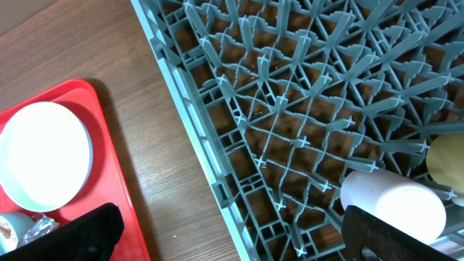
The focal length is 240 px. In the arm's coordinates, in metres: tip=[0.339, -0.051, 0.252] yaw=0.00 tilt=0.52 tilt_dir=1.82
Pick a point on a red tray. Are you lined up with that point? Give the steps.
Red tray: pixel (105, 188)
Where the gripper would land: (254, 167)
Offset right in the picture: about -0.249 m
Offset up in the picture: about -0.042 m
Picture right, in the arm's axes = (cos(yaw), sin(yaw)) = (cos(0.00), sin(0.00)) = (1.000, 0.000)
Picture up, in the arm's axes = (-sin(yaw), cos(yaw)) = (0.000, 1.000)
Move = offset right * picture right + offset up * picture up = -0.249 * (1.000, 0.000) + (-0.042) * (0.000, 1.000) = (-0.249, -0.042) m
New position = tip + move = (0.339, -0.051) + (-0.249, -0.042) = (0.090, -0.093) m
Length of the move = sqrt((-0.249)^2 + (-0.042)^2) = 0.253 m
Lined up (within 0.02 m)? 0.253 >= 0.02, so no
